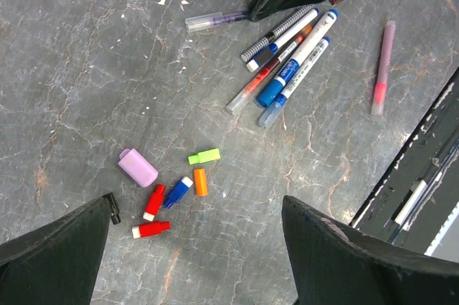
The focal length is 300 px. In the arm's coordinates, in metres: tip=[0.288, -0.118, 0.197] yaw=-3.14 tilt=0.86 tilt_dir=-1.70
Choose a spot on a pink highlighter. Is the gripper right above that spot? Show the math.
Pink highlighter: pixel (133, 163)
Spot straight below the gripper: (170, 177)
Offset right in the picture ≈ -0.039 m
Offset up in the picture ≈ 0.016 m
Picture right, in the arm's axes = (cos(yaw), sin(yaw)) = (cos(-3.14), sin(-3.14)) = (-1.000, -0.002)
Picture up, in the arm's axes = (-sin(yaw), cos(yaw)) = (0.002, -1.000)
Move = offset right × picture right + offset up × picture up = -0.039 × (-1.000, -0.002) + 0.016 × (0.002, -1.000) = (0.039, -0.016) m
New position = tip + move = (0.288, -0.118) + (0.039, -0.016) = (0.327, -0.134) m
Length of the move = √(0.039² + (-0.016)²) = 0.042 m
Lined up (within 0.02 m)? 0.042 ≥ 0.02, so no
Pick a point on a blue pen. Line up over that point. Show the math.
Blue pen: pixel (184, 185)
Spot straight below the gripper: (170, 177)
Offset right in the picture ≈ 0.014 m
Offset up in the picture ≈ -0.008 m
Picture right, in the arm's axes = (cos(yaw), sin(yaw)) = (cos(-3.14), sin(-3.14)) = (-1.000, -0.002)
Picture up, in the arm's axes = (-sin(yaw), cos(yaw)) = (0.002, -1.000)
Move = offset right × picture right + offset up × picture up = 0.014 × (-1.000, -0.002) + (-0.008) × (0.002, -1.000) = (-0.014, 0.008) m
New position = tip + move = (0.288, -0.118) + (-0.014, 0.008) = (0.274, -0.110) m
Length of the move = √((-0.014)² + 0.008²) = 0.016 m
Lined up before moving (within 0.02 m)? 0.016 < 0.02, so yes
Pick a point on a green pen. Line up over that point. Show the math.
Green pen: pixel (206, 156)
Spot straight below the gripper: (170, 177)
Offset right in the picture ≈ 0.040 m
Offset up in the picture ≈ 0.023 m
Picture right, in the arm's axes = (cos(yaw), sin(yaw)) = (cos(-3.14), sin(-3.14)) = (-1.000, -0.002)
Picture up, in the arm's axes = (-sin(yaw), cos(yaw)) = (0.002, -1.000)
Move = offset right × picture right + offset up × picture up = 0.040 × (-1.000, -0.002) + 0.023 × (0.002, -1.000) = (-0.040, -0.023) m
New position = tip + move = (0.288, -0.118) + (-0.040, -0.023) = (0.248, -0.141) m
Length of the move = √((-0.040)² + (-0.023)²) = 0.046 m
Lined up before moving (within 0.02 m)? 0.046 ≥ 0.02, so no
